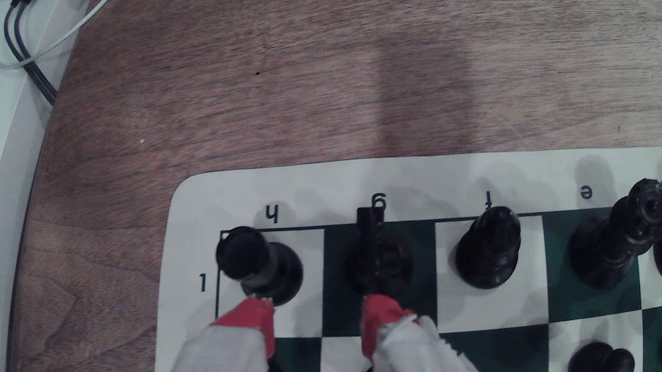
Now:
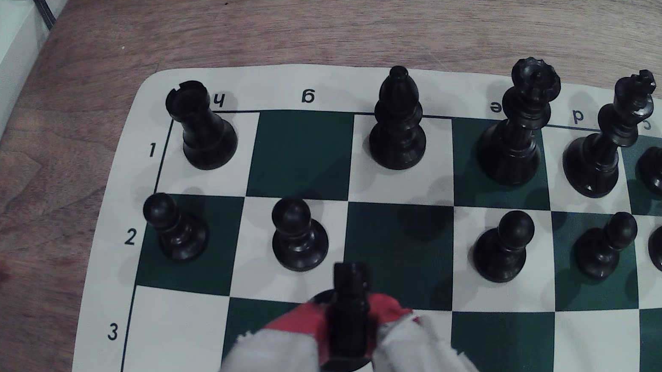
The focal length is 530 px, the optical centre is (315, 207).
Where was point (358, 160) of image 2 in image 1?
[444, 281]
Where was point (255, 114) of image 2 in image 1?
[319, 231]
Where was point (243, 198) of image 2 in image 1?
[319, 339]
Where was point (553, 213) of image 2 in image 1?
[644, 311]
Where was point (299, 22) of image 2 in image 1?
[349, 96]
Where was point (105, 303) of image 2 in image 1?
out of view
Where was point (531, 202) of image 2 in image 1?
[624, 303]
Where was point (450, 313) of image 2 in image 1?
out of view
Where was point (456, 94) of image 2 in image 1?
[544, 181]
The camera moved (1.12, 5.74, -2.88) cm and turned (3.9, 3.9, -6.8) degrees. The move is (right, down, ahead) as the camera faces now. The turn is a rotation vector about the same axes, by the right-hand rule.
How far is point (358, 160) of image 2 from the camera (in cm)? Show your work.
Match in image 1: (444, 281)
Lens distortion: small
Without the rotation = (444, 281) rotated by (-3.9, -3.9, 6.8) degrees = (396, 330)
Parallax in y = 330 - 160 = 170 px
Pixels from centre = 330 - 207 = 123 px
Depth = (focal length · move down - pixels from centre · move ahead) / parallax = (530 · 5.74 - 123 · (-2.88)) / 170 = (3042.2 - (-354.24)) / 170 = 3396.44 / 170 = 20.0 cm
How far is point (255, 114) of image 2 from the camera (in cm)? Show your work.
Match in image 1: (319, 231)
Lens distortion: small
Without the rotation = (319, 231) rotated by (-3.9, -3.9, 6.8) degrees = (278, 265)
Parallax in y = 265 - 114 = 151 px
Pixels from centre = 265 - 207 = 58 px
Depth = (focal length · move down - pixels from centre · move ahead) / parallax = (530 · 5.74 - 58 · (-2.88)) / 151 = (3042.2 - (-167.04)) / 151 = 3209.24 / 151 = 21.3 cm
